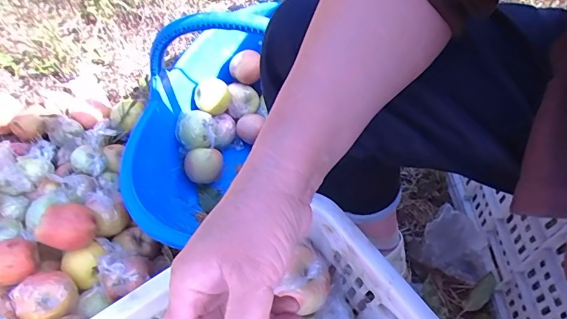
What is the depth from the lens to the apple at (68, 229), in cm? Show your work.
Edge pixels: (34, 230), (96, 230)
Real span across the line of sight ≈ 8.9 cm
Span in the image = 96 - 34 = 62 px
Focal length ≈ 400 px
Depth = focal length · real span / span in the image = 400 · 8.9 / 62 = 57.4 cm
